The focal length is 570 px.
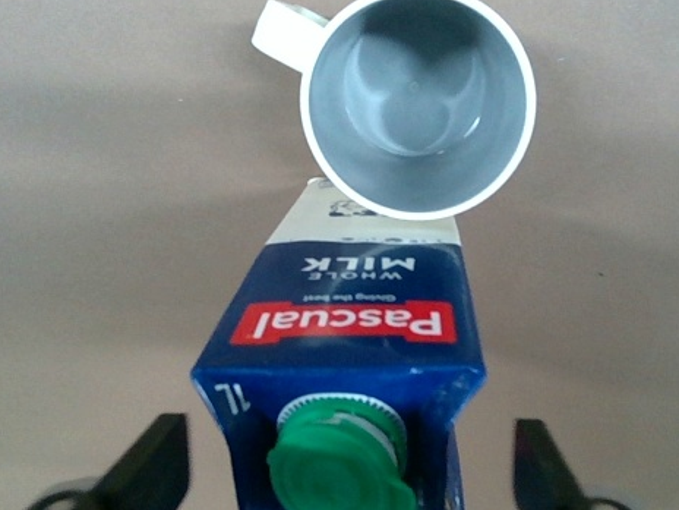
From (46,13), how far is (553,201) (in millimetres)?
278

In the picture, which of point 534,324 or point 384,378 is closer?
point 384,378

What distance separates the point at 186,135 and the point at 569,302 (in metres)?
0.230

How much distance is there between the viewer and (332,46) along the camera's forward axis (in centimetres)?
20.8

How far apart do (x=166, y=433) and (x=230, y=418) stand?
0.020 meters

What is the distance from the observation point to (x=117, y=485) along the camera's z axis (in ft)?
0.400

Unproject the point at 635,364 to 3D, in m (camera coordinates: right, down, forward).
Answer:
(0.175, 0.064, 0.322)

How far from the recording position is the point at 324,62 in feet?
0.681

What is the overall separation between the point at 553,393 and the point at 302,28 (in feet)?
0.836

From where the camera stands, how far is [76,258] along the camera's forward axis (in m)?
0.342

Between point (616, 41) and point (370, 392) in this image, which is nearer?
point (370, 392)

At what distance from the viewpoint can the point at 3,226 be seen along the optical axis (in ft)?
1.116

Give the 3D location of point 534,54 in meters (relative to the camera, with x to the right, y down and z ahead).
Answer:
(0.096, -0.099, 0.269)

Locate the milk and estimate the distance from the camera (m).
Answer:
(338, 430), 0.122 m

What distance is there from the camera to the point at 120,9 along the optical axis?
0.288 m

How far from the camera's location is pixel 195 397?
0.368 m

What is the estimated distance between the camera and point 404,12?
26.1 centimetres

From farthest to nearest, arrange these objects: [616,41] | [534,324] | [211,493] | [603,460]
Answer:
1. [211,493]
2. [603,460]
3. [534,324]
4. [616,41]
